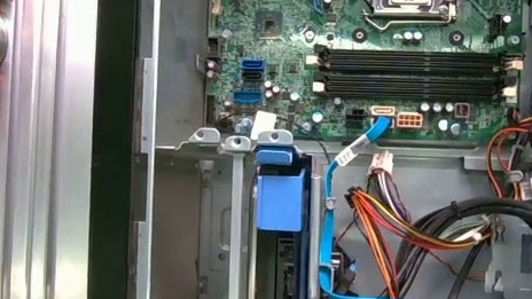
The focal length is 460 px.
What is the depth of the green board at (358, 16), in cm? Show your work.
Actual size ~ 24.4 cm
Opposite edges: (210, 13), (521, 20)
Size in pixels = sqrt((521 - 210)**2 + (20 - 13)**2) = 311 px
Distance from the camera = focal length * actual size / size in pixels = 460 * 24.4 / 311 = 36.1 cm
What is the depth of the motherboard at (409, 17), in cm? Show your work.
Actual size ~ 24.5 cm
Opposite edges: (210, 11), (522, 21)
Size in pixels = sqrt((522 - 210)**2 + (21 - 11)**2) = 312 px
Distance from the camera = focal length * actual size / size in pixels = 460 * 24.5 / 312 = 36.1 cm
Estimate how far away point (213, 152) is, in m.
0.274
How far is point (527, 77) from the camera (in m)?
0.356
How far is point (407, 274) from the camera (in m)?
0.308
